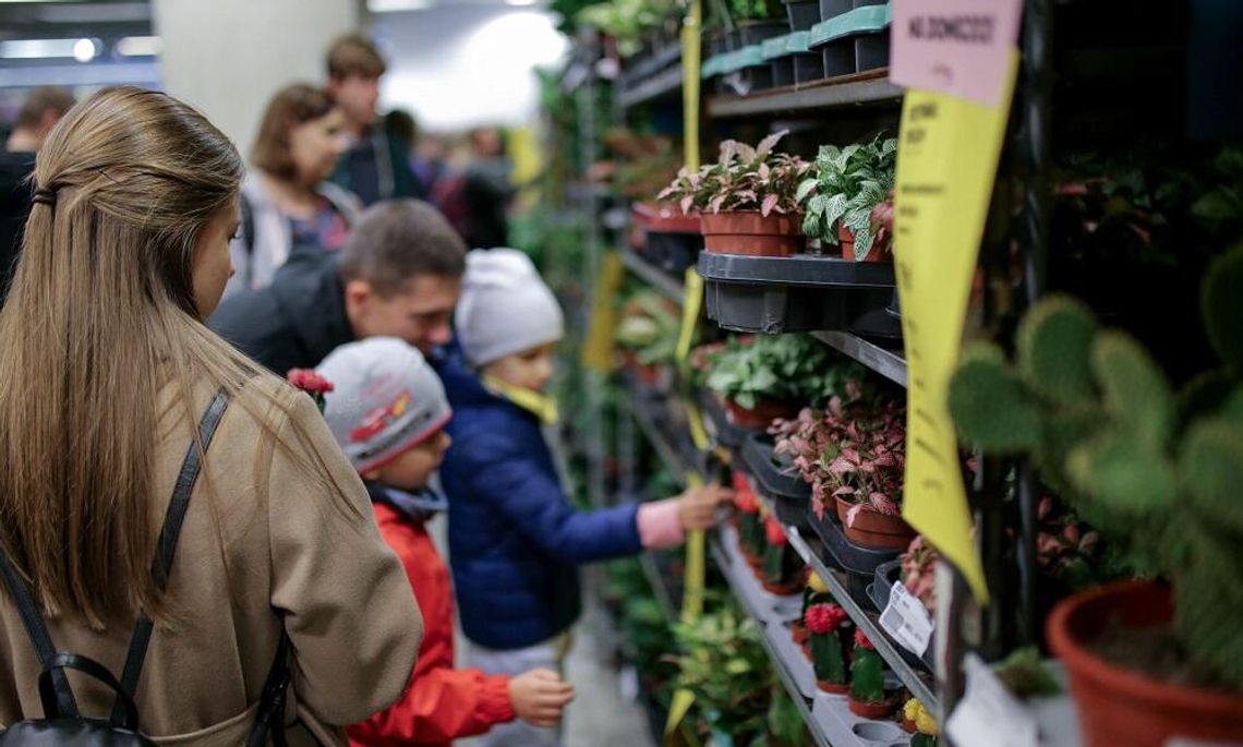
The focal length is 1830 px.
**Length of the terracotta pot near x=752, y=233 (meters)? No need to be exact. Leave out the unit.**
0.1

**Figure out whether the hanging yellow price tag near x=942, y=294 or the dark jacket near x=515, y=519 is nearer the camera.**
hanging yellow price tag

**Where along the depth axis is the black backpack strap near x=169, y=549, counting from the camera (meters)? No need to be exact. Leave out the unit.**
1.7

